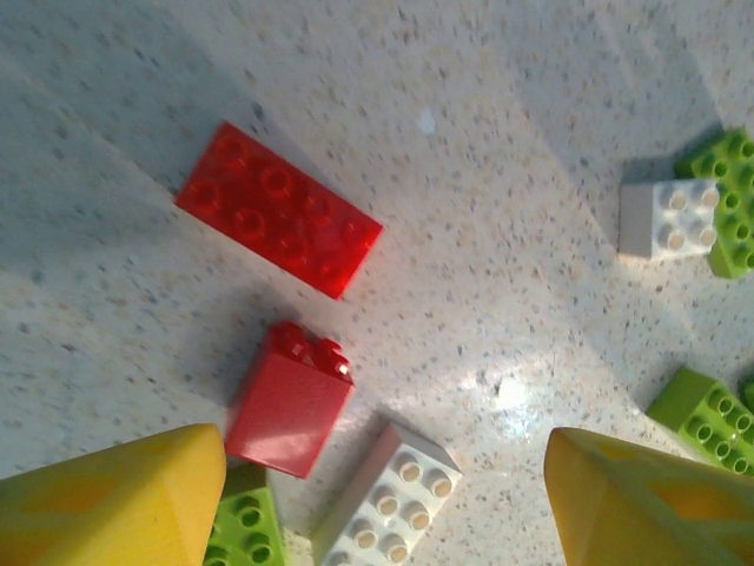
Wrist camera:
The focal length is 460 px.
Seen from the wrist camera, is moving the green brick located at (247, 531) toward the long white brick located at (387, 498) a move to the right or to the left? Right
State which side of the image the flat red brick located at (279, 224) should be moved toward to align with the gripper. Right
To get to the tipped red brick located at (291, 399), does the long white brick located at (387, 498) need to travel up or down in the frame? Up
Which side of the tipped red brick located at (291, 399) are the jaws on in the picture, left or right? Right
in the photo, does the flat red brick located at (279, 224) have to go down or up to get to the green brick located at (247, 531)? Down
